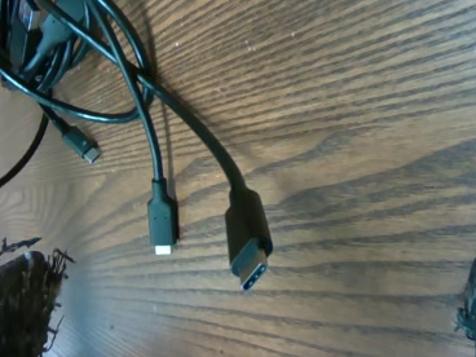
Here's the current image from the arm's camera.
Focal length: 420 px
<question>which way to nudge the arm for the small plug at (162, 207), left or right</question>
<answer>It's left for the small plug at (162, 207).</answer>
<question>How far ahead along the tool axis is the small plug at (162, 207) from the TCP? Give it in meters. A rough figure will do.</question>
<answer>0.09 m forward.</answer>
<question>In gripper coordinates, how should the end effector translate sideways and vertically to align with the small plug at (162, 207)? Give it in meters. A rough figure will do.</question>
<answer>Move 0.05 m left and 0.05 m down.</answer>
